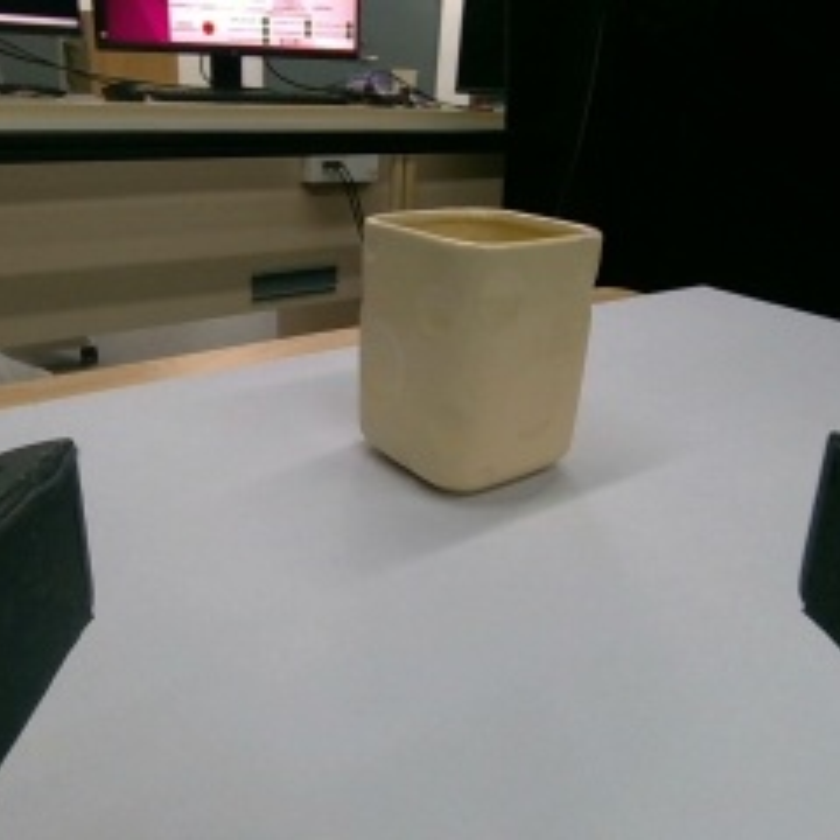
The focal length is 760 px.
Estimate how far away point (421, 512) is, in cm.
31.9
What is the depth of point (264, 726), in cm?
20.9
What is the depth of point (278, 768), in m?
0.20
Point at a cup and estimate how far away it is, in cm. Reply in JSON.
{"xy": [481, 271], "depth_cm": 28.6}
